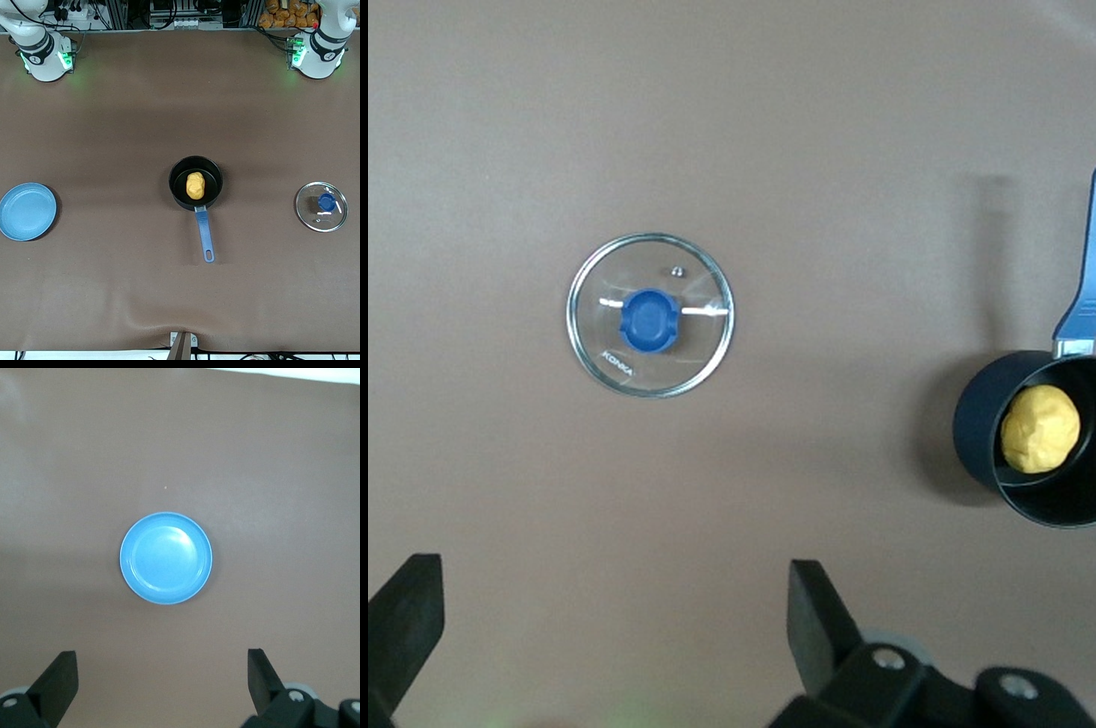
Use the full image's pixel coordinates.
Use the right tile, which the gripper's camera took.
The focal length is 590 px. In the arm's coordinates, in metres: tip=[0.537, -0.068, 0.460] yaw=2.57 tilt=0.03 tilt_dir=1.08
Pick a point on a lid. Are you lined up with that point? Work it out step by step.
Lid: pixel (649, 314)
Where the gripper would land: (642, 375)
Gap right in the picture ≈ 0.008 m
Gap up in the picture ≈ 0.067 m
Picture right, in the arm's axes = (cos(yaw), sin(yaw)) = (cos(2.57), sin(2.57)) = (-0.841, 0.541)
Picture up, in the arm's axes = (-sin(yaw), cos(yaw)) = (-0.541, -0.841)
Move = gap right × picture right + gap up × picture up = 0.008 × (-0.841, 0.541) + 0.067 × (-0.541, -0.841) = (-0.043, -0.052) m
New position = tip + move = (0.537, -0.068) + (-0.043, -0.052) = (0.494, -0.120) m
Length of the move = √((-0.043)² + (-0.052)²) = 0.067 m
Lined up (within 0.02 m)? 0.067 ≥ 0.02, so no
